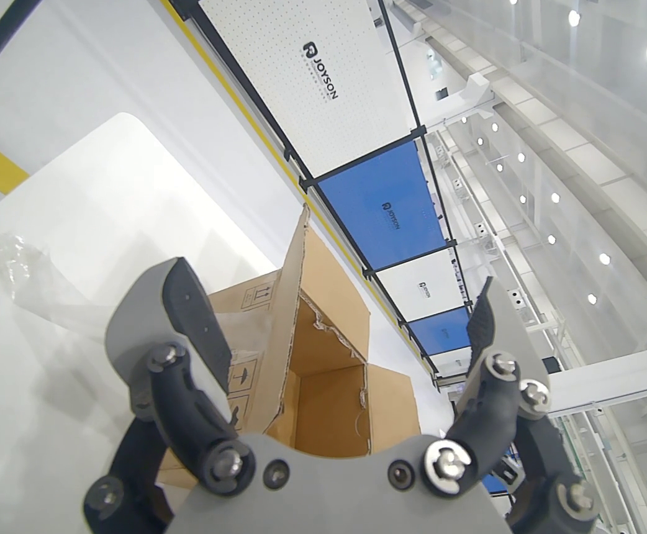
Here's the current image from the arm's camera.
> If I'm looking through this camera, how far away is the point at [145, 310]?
0.09 m
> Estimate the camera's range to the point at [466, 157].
7.26 m
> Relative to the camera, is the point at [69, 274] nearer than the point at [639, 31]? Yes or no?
yes
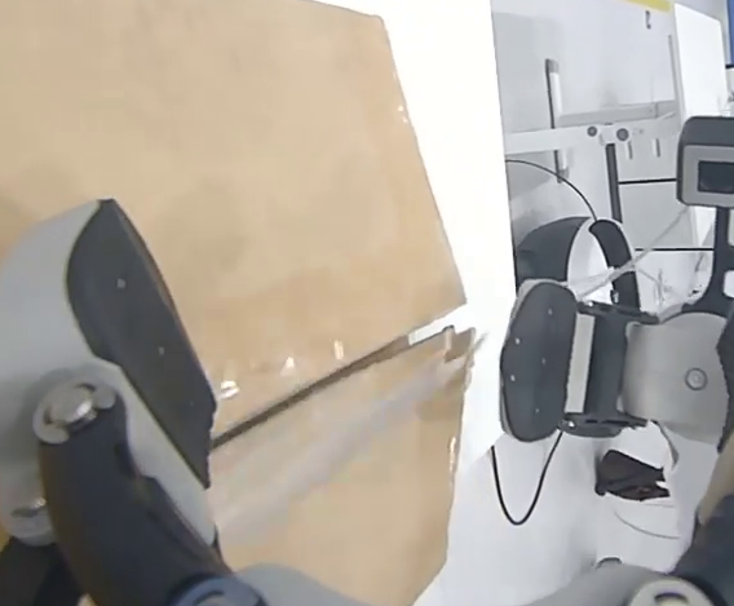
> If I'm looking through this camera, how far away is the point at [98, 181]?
0.14 m
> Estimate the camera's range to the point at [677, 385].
0.24 m
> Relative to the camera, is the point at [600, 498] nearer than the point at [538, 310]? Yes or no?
no
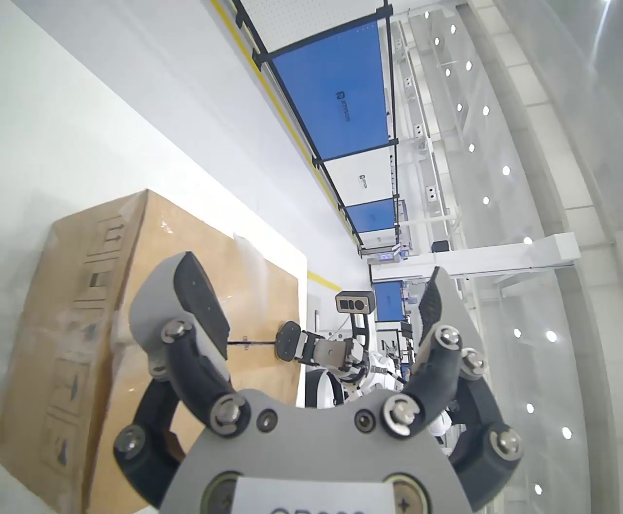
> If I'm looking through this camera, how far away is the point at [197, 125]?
1.32 m
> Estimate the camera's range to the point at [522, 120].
4.36 m
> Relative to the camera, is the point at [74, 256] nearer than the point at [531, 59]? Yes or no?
yes
